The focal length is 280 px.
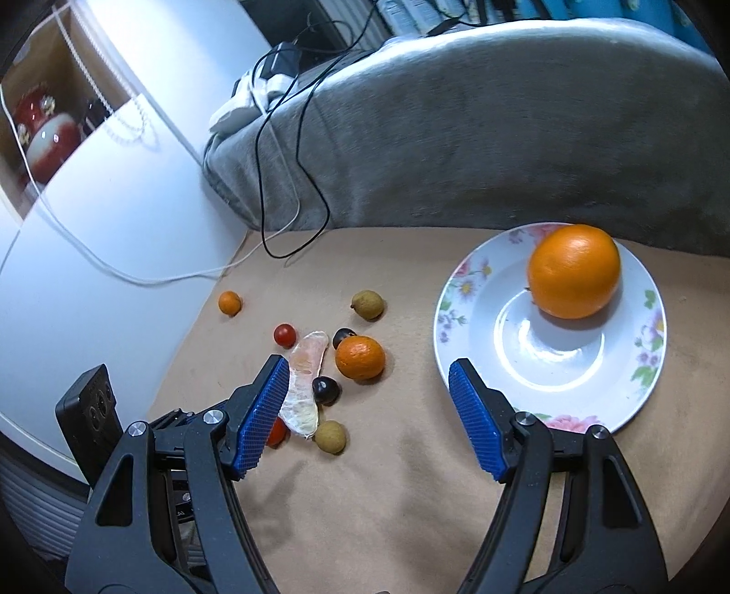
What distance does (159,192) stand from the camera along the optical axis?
361 millimetres

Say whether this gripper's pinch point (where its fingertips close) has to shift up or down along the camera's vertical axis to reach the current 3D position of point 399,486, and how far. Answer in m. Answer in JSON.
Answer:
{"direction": "down", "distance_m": 0.105}

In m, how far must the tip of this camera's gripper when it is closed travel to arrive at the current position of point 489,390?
0.06

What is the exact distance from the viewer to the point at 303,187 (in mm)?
354

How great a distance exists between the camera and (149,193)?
34.5 cm

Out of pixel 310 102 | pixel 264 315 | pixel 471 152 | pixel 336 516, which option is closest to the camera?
pixel 336 516

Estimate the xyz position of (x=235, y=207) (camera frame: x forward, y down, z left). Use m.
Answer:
(0.462, -0.148, 0.242)

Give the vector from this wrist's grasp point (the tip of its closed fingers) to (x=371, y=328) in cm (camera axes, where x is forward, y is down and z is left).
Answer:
(13.6, 0.1, -0.3)

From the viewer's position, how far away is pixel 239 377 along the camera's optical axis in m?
0.31

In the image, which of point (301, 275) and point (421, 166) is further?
point (301, 275)

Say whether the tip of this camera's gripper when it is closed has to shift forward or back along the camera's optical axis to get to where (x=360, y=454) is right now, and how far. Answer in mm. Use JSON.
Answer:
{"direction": "forward", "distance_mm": 64}

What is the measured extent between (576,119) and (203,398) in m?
0.49

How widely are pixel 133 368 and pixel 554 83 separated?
2.103 ft

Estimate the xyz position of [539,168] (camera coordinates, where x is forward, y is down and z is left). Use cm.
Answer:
(18.3, -9.8, -14.1)

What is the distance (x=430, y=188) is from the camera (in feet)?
0.86

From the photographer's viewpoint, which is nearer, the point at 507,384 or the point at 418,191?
the point at 507,384

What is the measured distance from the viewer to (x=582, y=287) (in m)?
0.14

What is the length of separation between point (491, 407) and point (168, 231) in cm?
50.9

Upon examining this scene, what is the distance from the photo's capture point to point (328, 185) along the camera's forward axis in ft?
1.08

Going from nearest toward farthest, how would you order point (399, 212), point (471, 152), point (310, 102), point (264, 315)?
point (471, 152) < point (310, 102) < point (399, 212) < point (264, 315)

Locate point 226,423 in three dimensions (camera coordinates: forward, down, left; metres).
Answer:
(0.070, 0.040, 0.042)

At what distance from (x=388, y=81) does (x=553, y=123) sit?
13.1 centimetres

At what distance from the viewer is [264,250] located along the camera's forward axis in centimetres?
46.8

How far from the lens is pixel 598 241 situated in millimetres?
132

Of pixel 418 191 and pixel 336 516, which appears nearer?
pixel 336 516

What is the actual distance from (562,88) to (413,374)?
0.807ft

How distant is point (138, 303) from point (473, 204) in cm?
50.9
